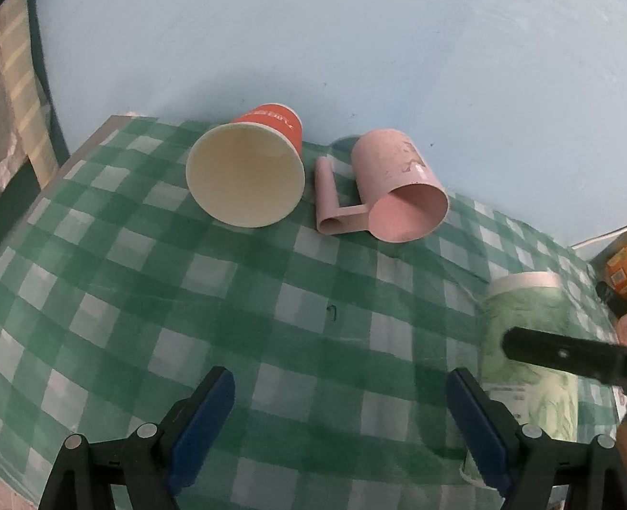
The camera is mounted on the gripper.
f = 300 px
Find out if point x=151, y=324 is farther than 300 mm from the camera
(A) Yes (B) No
B
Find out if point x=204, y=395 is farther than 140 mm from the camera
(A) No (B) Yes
A
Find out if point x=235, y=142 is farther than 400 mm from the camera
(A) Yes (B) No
B
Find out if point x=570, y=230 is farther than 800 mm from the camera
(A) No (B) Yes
A
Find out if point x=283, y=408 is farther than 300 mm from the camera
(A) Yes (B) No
B
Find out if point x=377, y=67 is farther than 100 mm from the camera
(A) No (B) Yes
B
